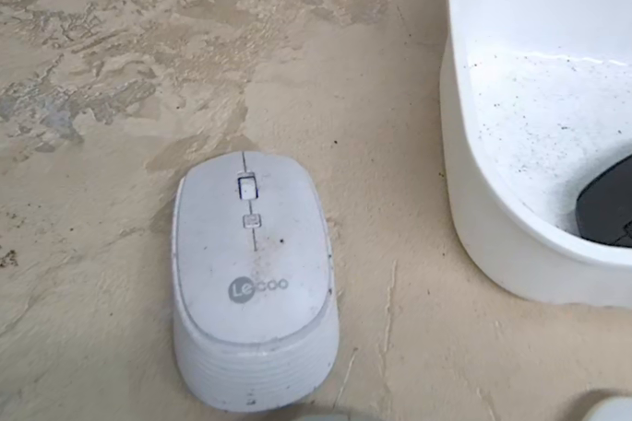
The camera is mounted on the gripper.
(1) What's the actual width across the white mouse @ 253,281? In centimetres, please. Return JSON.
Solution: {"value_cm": 5.4}
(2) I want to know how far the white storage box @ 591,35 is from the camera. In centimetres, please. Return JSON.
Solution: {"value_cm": 33.2}
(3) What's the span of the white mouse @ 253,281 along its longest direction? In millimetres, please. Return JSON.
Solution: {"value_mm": 93}
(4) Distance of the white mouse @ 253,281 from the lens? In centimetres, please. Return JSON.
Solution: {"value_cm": 20.9}
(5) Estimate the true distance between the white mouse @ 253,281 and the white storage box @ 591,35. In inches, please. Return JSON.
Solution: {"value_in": 8.6}
